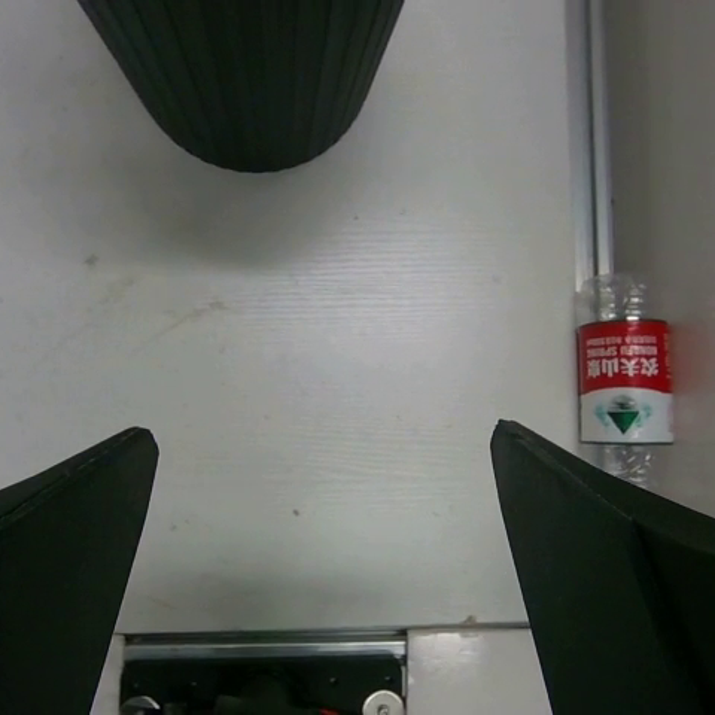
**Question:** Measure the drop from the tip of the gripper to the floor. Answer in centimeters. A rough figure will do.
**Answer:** 29 centimetres

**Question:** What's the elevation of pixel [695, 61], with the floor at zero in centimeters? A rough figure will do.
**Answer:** 7 centimetres

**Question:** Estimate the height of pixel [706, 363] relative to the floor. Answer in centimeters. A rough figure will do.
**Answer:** 7 centimetres

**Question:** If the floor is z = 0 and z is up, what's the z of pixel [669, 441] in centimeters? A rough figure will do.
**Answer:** 4 centimetres

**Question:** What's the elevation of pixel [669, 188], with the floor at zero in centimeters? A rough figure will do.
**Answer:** 4 centimetres

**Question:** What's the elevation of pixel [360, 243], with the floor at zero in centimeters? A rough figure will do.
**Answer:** 0 centimetres

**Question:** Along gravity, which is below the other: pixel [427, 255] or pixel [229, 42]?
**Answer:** Pixel [427, 255]

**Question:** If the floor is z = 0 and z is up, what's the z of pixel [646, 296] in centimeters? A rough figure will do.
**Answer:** 4 centimetres

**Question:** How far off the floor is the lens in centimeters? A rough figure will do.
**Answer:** 44 centimetres

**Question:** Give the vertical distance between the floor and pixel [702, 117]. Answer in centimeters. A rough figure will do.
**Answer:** 7 centimetres

